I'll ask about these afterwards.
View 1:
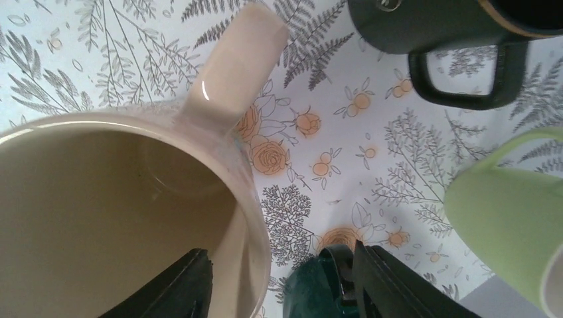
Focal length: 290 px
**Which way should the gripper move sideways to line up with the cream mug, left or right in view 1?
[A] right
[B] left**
[B] left

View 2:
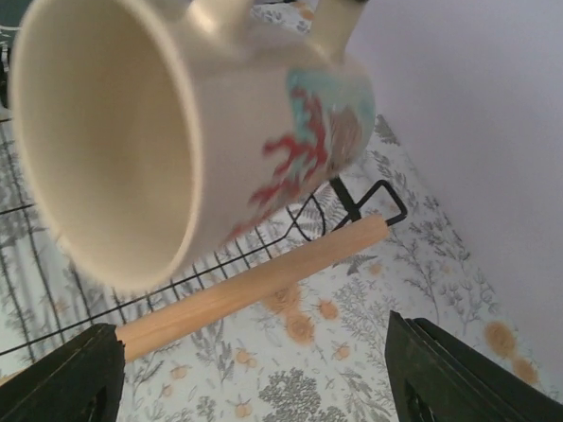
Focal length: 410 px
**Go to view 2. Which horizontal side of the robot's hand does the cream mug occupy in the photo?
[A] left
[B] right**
[A] left

